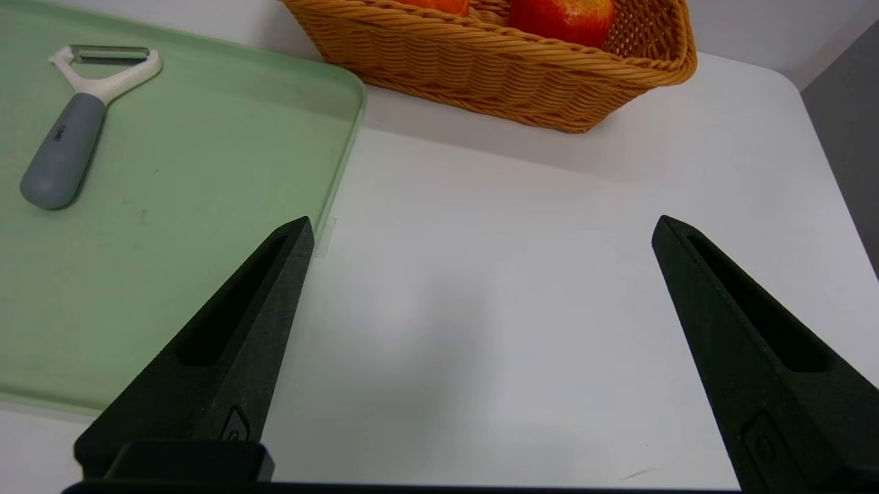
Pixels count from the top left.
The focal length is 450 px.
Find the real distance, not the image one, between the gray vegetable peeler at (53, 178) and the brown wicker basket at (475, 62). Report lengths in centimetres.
26.1 cm
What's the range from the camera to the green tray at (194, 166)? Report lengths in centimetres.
28.8 cm
